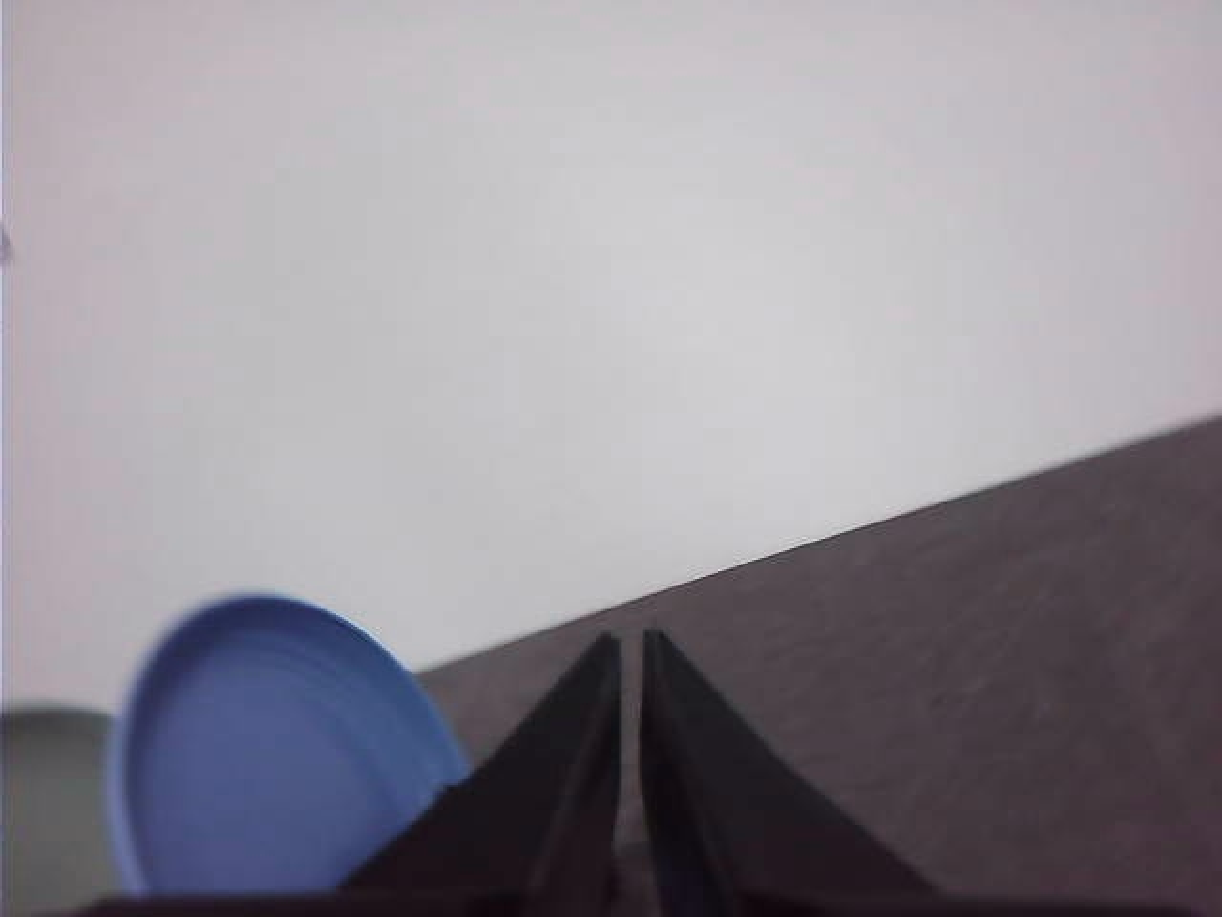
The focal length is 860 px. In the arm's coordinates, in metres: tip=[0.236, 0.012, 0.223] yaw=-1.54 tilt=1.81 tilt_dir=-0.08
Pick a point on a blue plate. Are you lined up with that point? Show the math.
Blue plate: at (270, 765)
Spot straight below the gripper: below the picture
Offset right in the picture ≈ -0.191 m
Offset up in the picture ≈ 0.236 m
Picture right, in the arm's axes = (cos(yaw), sin(yaw)) = (cos(-1.54), sin(-1.54)) = (0.031, -1.000)
Picture up, in the arm's axes = (-sin(yaw), cos(yaw)) = (1.000, 0.031)
Move = offset right × picture right + offset up × picture up = -0.191 × (0.031, -1.000) + 0.236 × (1.000, 0.031) = (0.230, 0.198) m
Goal = tip + move = (0.236, 0.012) + (0.230, 0.198) = (0.466, 0.210) m
Length of the move = √(0.230² + 0.198²) = 0.303 m
Lined up (within 0.02 m)? 0.303 ≥ 0.02, so no
